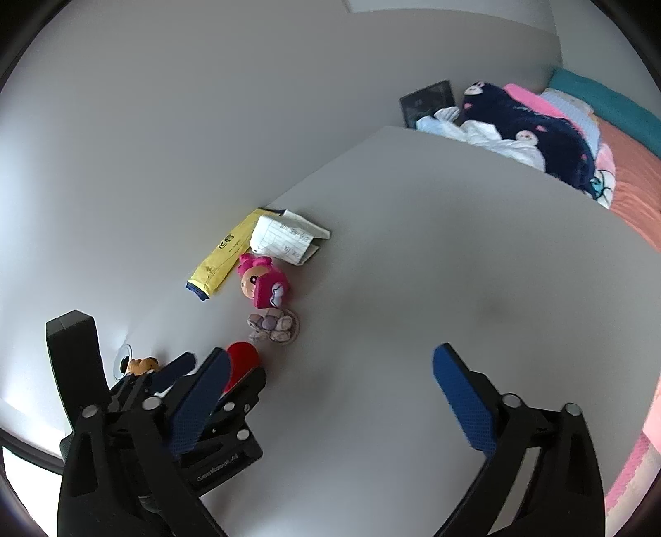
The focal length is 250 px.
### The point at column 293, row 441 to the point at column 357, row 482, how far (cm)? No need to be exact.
I'd say 6cm.

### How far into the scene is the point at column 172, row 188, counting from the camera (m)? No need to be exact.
The point at column 172, row 188 sits about 0.25m away.

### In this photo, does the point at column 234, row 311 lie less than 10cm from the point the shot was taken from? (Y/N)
N

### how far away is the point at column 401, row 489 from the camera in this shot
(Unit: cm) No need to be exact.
Looks like 11cm.

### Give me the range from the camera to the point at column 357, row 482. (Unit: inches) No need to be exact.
5in or so.

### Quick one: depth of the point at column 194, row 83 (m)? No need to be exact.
Roughly 0.19m.

